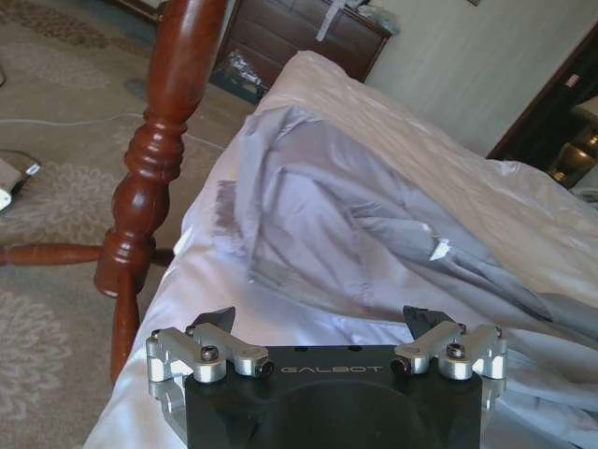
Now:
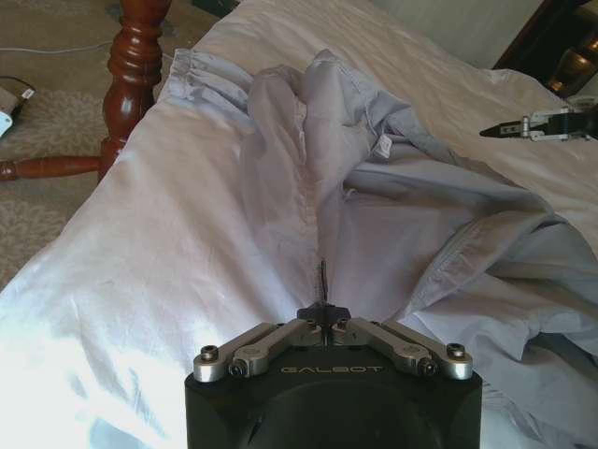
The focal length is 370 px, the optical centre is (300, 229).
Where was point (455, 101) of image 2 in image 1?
[487, 206]
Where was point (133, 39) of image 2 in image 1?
[155, 135]
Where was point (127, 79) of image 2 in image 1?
[143, 174]
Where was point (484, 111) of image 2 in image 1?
[515, 216]
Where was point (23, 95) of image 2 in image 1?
[28, 171]
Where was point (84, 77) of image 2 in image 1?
[94, 150]
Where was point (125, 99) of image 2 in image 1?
[138, 193]
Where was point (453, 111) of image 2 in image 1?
[489, 219]
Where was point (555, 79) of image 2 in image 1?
[556, 169]
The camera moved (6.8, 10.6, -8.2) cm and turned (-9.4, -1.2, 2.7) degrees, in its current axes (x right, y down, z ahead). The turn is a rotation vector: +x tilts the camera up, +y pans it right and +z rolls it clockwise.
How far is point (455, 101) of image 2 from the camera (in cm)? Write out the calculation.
Same point in image 1: (487, 206)
Lens distortion: small
Without the rotation = (487, 206) rotated by (9.4, 1.2, -2.7) degrees = (499, 134)
Disparity in x = 499 − 455 = 44 px
Pixels from centre = 499 − 300 = 199 px
Depth = (focal length × move right − pixels from centre × move ahead) ÷ disparity = (370 × 6.8 − 199 × (-8.2)) ÷ 44 = (2516 − (-1631.8)) ÷ 44 = 4147.8 ÷ 44 = 94.3 cm
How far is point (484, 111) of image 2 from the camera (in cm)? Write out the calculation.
Same point in image 1: (515, 216)
Lens distortion: small
Without the rotation = (515, 216) rotated by (9.4, 1.2, -2.7) degrees = (528, 143)
Disparity in x = 528 − 484 = 44 px
Pixels from centre = 528 − 300 = 228 px
Depth = (focal length × move right − pixels from centre × move ahead) ÷ disparity = (370 × 6.8 − 228 × (-8.2)) ÷ 44 = (2516 − (-1869.6)) ÷ 44 = 4385.6 ÷ 44 = 99.7 cm
